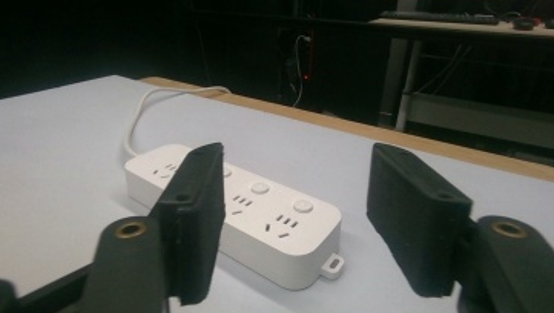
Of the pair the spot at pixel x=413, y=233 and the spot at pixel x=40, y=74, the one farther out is the spot at pixel x=40, y=74.
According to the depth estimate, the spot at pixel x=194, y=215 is 7 cm from the camera.
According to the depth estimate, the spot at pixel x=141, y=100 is 55 cm from the camera.
